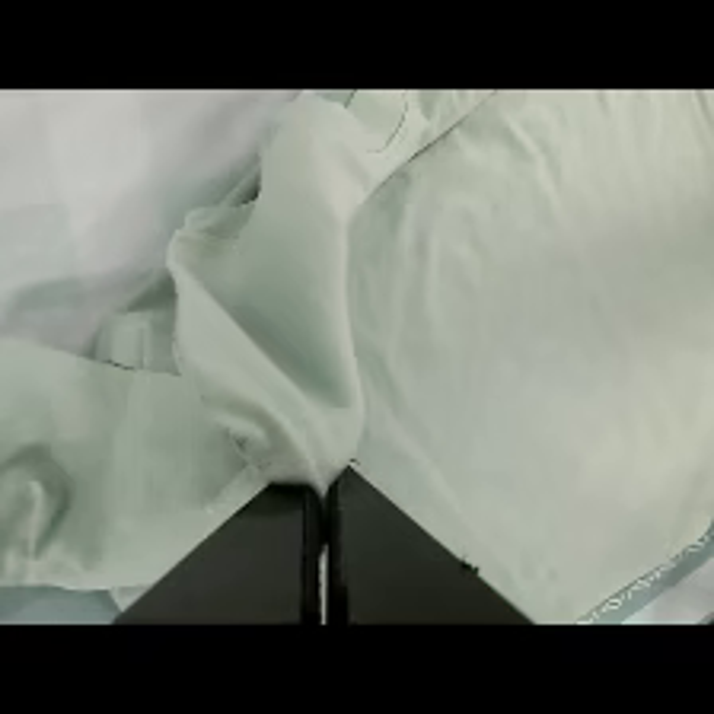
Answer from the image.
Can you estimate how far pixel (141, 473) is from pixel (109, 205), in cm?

10.7cm

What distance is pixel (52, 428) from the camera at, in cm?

29.4cm

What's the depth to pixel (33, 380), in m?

0.291m

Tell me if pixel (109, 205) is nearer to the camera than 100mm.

no

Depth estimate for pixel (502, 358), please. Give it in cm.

43.4cm

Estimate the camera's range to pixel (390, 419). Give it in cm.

39.9cm

